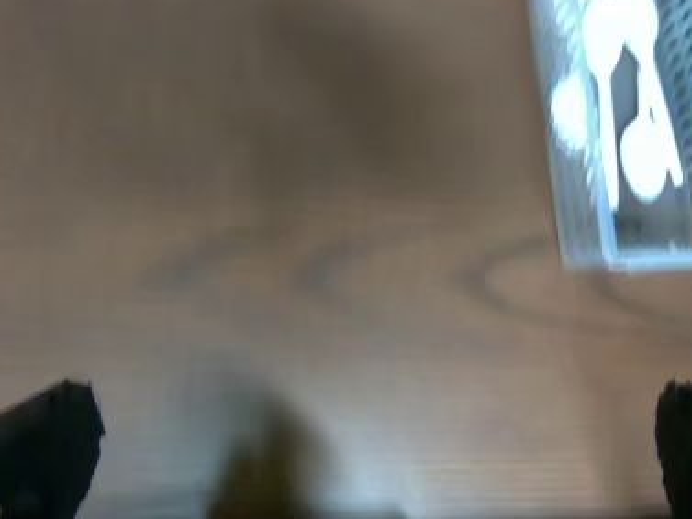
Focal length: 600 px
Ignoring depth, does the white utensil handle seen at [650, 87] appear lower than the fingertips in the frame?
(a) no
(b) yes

(a)

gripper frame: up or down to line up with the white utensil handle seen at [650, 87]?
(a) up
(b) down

(b)

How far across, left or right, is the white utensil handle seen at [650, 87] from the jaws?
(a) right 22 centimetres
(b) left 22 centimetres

(a)

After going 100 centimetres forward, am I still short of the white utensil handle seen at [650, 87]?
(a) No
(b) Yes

(a)

